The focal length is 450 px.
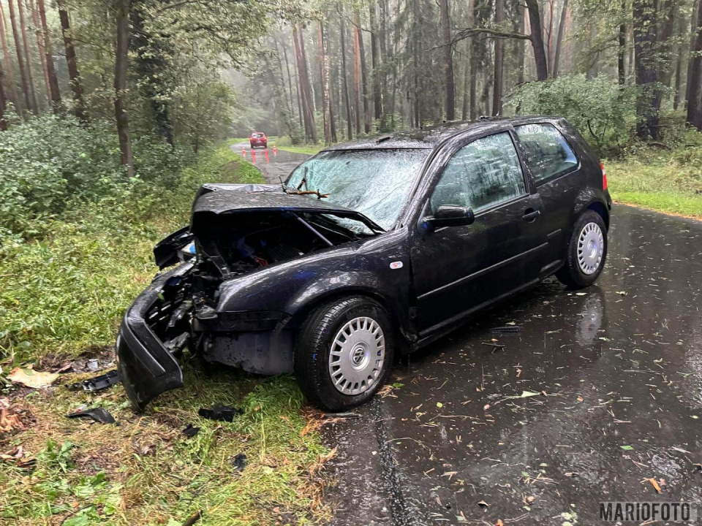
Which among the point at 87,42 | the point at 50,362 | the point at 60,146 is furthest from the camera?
the point at 87,42

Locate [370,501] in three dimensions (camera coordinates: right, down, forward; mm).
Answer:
(100, 1228, 2328)

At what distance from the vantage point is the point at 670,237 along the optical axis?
6.69 metres

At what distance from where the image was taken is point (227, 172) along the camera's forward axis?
19125 millimetres

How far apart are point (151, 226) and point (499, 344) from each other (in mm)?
6691

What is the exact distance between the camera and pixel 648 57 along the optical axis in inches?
628

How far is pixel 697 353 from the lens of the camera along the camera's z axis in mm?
3496

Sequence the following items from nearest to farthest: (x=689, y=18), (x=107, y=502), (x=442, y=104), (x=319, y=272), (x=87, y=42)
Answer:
1. (x=107, y=502)
2. (x=319, y=272)
3. (x=87, y=42)
4. (x=689, y=18)
5. (x=442, y=104)

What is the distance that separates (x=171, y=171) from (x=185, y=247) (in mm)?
10383

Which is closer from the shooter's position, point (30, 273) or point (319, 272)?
point (319, 272)

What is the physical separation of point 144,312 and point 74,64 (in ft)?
47.1

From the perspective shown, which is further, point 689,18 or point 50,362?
point 689,18

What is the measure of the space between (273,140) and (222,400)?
2398 inches

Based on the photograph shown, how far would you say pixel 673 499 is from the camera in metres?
2.20

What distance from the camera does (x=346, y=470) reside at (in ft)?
8.41

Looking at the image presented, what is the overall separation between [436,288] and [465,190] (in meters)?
0.90

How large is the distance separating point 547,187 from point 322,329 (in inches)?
109

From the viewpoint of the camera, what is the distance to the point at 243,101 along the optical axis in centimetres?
6412

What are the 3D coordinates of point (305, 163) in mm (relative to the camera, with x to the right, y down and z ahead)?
(-487, -1063, 4820)

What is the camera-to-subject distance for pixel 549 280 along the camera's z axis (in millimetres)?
5379

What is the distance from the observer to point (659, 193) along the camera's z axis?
1103cm

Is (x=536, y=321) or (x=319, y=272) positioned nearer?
(x=319, y=272)

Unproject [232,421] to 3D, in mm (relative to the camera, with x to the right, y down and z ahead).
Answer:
(-773, 1041, 2963)
